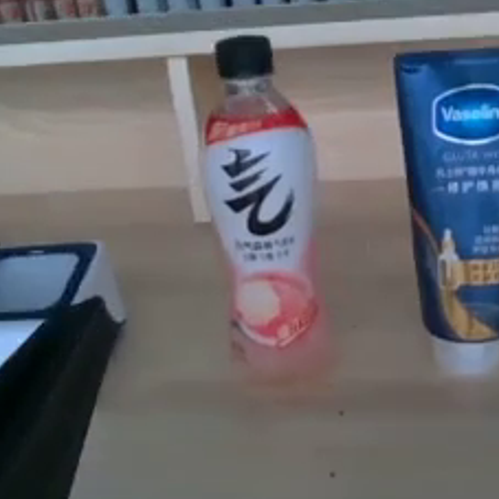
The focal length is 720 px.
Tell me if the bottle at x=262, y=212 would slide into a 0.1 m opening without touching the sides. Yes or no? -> Yes
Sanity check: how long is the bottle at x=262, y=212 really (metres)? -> 0.167 m
